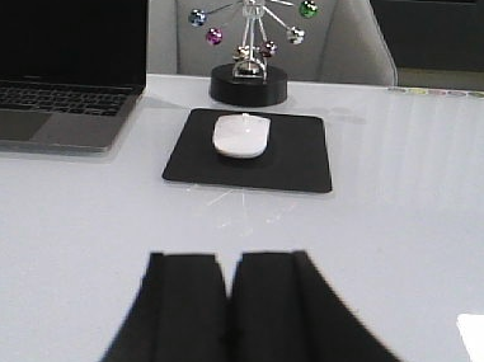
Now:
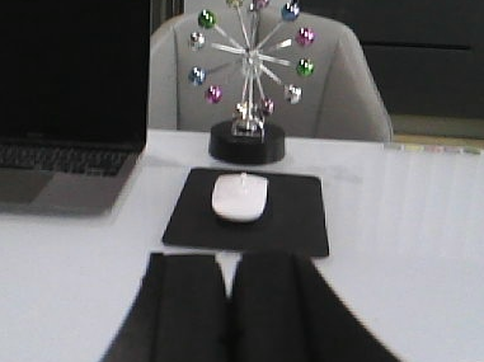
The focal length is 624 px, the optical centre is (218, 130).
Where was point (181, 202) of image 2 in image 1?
[181, 141]
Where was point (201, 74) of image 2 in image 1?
[201, 15]
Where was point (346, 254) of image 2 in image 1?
[348, 191]
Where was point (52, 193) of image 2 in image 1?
[51, 132]
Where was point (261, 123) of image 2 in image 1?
[263, 65]
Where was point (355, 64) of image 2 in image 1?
[359, 6]
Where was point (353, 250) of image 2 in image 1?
[356, 186]
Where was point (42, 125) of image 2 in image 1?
[39, 66]
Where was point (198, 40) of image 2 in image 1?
out of view
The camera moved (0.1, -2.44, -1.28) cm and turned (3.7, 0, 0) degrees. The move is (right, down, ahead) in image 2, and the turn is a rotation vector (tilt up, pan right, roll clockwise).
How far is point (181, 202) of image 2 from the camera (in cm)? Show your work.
Match in image 1: (181, 141)
Lens distortion: small
With the camera's turn undone = (181, 141) rotated by (-3.7, 0, 0) degrees = (181, 181)
Disparity in y = 181 − 202 = -21 px
Pixels from centre = 181 − 130 = 51 px
Depth = (focal length × move down − pixels from centre × move ahead) ÷ disparity = (624 × (-2.44) − 51 × (-1.28)) ÷ (-21) = (-1522.56 − (-65.28)) ÷ (-21) = -1457.28 ÷ (-21) = 69.4 cm
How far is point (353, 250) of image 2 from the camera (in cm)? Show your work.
Match in image 1: (356, 186)
Lens distortion: small
With the camera's turn undone = (356, 186) rotated by (-3.7, 0, 0) degrees = (357, 227)
Disparity in y = 227 − 250 = -23 px
Pixels from centre = 227 − 130 = 97 px
Depth = (focal length × move down − pixels from centre × move ahead) ÷ disparity = (624 × (-2.44) − 97 × (-1.28)) ÷ (-23) = (-1522.56 − (-124.16)) ÷ (-23) = -1398.4 ÷ (-23) = 60.8 cm
